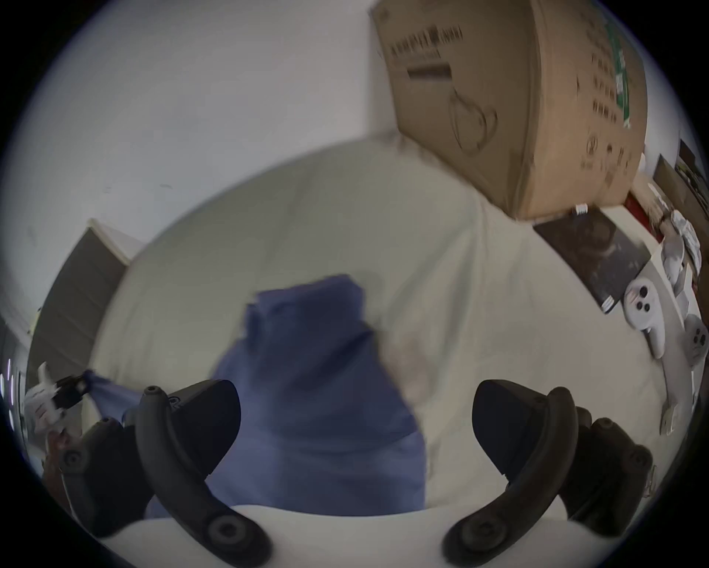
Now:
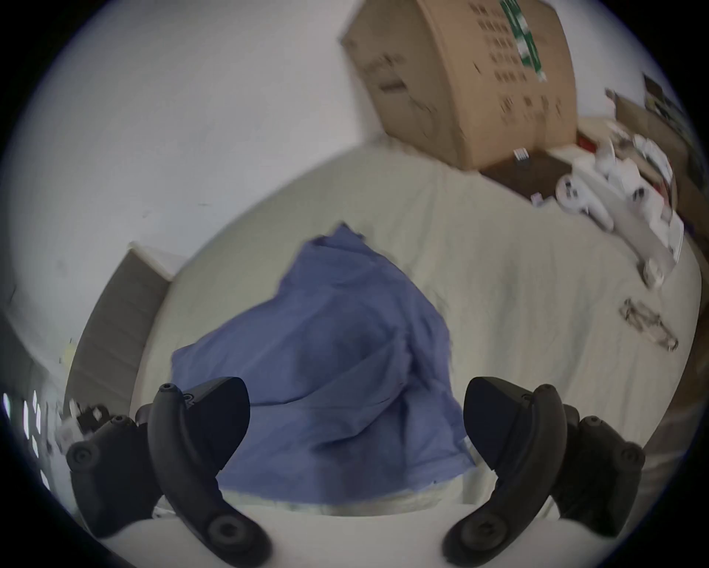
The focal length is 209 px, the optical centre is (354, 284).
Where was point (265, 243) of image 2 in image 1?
[205, 265]
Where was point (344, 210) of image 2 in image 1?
[313, 247]
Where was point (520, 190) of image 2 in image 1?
[588, 282]
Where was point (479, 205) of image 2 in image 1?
[538, 303]
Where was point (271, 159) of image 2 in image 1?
[248, 140]
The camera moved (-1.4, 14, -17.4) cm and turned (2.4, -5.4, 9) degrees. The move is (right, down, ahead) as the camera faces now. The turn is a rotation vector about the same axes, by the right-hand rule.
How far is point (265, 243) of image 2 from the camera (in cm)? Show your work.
Match in image 1: (205, 265)
Lens distortion: too large to triangulate
Estimated depth ≈ 55.5 cm
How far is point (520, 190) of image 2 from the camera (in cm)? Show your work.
Match in image 1: (588, 282)
Lens distortion: too large to triangulate
Estimated depth ≈ 30.0 cm
